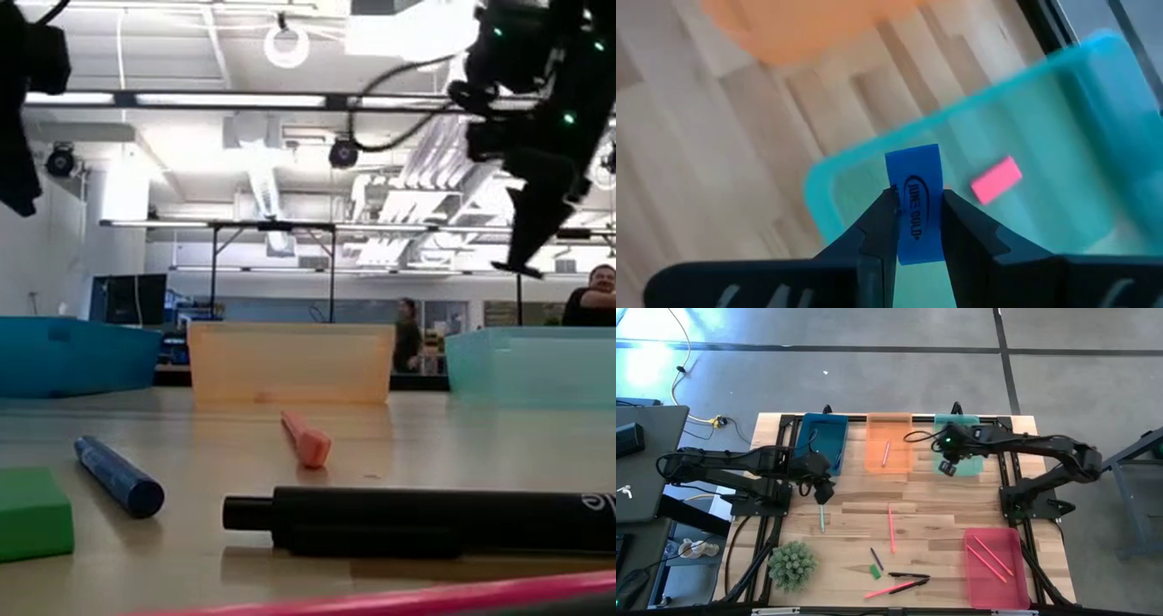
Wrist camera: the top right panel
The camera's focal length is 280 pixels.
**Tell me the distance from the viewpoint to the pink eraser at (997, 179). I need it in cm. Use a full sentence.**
Along the camera's viewing axis, the pink eraser at (997, 179) is 24.4 centimetres out.

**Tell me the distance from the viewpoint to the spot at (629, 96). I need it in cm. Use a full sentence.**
Along the camera's viewing axis, the spot at (629, 96) is 20.1 centimetres out.

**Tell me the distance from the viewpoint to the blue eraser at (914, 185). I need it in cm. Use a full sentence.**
Along the camera's viewing axis, the blue eraser at (914, 185) is 9.9 centimetres out.

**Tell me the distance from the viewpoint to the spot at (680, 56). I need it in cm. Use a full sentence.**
Along the camera's viewing axis, the spot at (680, 56) is 21.0 centimetres out.

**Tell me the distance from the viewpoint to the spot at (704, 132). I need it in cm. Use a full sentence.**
Along the camera's viewing axis, the spot at (704, 132) is 20.9 centimetres out.

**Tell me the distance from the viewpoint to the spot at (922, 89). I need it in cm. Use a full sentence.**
Along the camera's viewing axis, the spot at (922, 89) is 24.5 centimetres out.

